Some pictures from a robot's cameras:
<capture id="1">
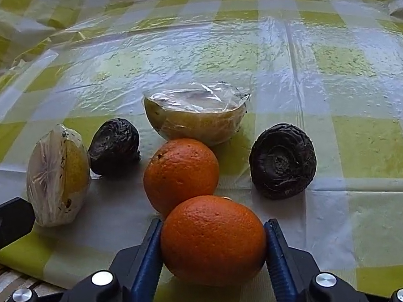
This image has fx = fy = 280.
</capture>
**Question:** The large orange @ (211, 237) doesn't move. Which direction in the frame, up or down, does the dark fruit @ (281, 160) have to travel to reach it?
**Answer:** down

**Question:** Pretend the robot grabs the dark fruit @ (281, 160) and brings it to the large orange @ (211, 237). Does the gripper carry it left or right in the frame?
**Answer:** left

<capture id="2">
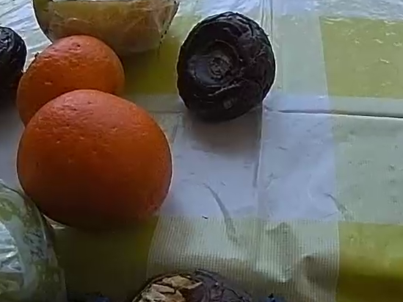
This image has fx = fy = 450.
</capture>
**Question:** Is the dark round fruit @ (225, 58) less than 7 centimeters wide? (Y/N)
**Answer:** Y

